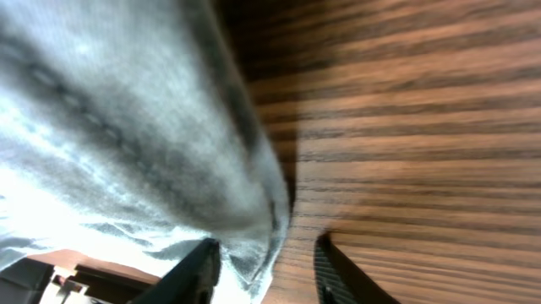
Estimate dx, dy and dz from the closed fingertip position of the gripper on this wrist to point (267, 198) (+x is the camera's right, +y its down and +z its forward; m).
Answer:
(0.000, -0.021, -0.014)

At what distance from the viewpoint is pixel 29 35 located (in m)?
0.057

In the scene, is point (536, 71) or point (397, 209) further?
point (397, 209)

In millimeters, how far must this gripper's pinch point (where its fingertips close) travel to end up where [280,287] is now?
68

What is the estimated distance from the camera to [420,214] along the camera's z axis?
6.8cm

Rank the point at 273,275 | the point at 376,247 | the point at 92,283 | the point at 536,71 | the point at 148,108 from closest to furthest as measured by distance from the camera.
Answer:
the point at 536,71 < the point at 148,108 < the point at 376,247 < the point at 273,275 < the point at 92,283

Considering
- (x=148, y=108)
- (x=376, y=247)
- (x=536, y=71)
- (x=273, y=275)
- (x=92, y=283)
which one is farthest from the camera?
(x=92, y=283)

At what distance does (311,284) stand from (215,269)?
0.063m

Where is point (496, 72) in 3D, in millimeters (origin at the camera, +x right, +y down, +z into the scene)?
(32, -11, 38)

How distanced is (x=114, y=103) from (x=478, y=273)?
0.366 feet

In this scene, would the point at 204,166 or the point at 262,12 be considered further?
the point at 204,166

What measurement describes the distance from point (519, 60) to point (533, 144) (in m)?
0.017

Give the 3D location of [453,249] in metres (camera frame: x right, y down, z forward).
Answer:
(0.052, 0.027, 0.075)

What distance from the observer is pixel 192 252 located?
0.077 metres

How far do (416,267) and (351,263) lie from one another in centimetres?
3.3

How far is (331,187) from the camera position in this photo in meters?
0.070

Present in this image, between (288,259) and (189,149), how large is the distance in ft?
0.229

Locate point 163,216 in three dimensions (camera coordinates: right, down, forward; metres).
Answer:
(-0.039, 0.024, 0.101)

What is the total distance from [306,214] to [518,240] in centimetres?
5.1

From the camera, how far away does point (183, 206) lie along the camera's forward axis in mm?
95

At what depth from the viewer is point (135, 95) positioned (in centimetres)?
6.1

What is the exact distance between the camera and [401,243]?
8.1cm

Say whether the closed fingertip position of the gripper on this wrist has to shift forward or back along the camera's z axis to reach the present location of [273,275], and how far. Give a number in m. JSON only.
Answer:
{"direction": "forward", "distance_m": 0.041}

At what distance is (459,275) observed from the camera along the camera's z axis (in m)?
0.085

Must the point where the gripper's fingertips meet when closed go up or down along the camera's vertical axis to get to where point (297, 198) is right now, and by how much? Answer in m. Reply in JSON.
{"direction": "up", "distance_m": 0.022}

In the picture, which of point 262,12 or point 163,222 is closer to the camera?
point 262,12

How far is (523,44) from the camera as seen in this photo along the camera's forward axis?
0.035 metres
